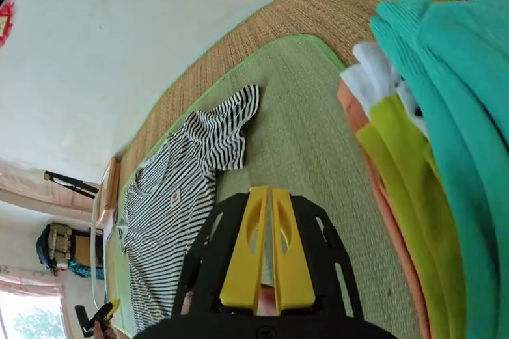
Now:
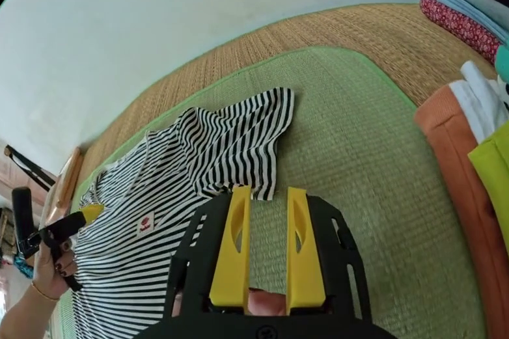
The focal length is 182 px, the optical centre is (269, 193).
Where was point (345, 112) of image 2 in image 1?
[294, 102]
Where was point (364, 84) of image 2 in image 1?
[313, 71]
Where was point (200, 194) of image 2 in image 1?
[204, 175]
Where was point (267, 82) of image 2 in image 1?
[242, 82]
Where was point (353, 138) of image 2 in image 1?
[297, 124]
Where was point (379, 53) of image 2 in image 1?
[336, 30]
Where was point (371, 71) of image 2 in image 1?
[322, 54]
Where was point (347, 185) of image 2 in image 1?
[288, 162]
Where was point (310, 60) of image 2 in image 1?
[275, 54]
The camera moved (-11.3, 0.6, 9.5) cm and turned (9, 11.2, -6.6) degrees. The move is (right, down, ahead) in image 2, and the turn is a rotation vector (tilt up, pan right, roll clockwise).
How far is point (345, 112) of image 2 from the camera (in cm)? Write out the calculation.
Same point in image 1: (294, 102)
Lens distortion: too large to triangulate
Depth ≈ 23.9 cm
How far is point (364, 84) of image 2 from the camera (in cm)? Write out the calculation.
Same point in image 1: (313, 71)
Lens distortion: too large to triangulate
Depth ≈ 24.8 cm
